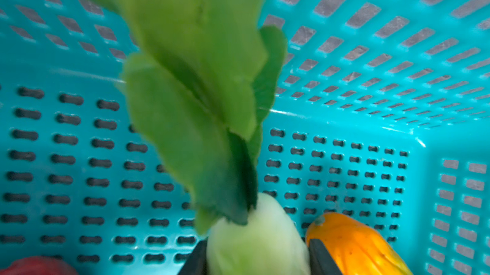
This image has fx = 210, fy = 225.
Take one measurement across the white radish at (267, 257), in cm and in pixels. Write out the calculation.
Physical size ≈ 3.9 cm
Edges: (206, 257), (308, 257)
Size in the image = 308 - 206 = 102 px
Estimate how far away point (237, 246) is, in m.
0.07
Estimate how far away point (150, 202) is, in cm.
10.9
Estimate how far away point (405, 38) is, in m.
0.07
